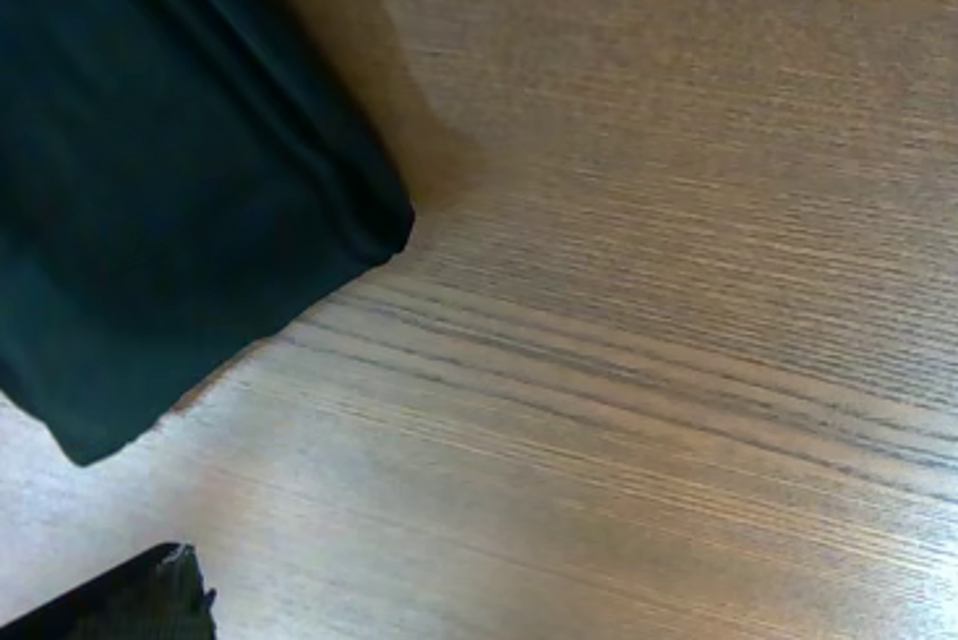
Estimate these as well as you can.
State the lateral offset of the black garment at (77, 124) with respect to the gripper tips. I need it in millimetres. Answer: left by 178 millimetres
